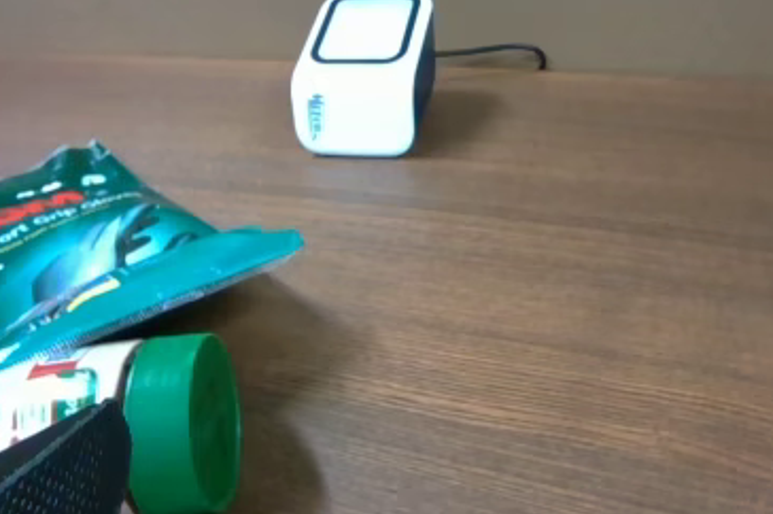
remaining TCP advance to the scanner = 394 mm
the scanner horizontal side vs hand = left
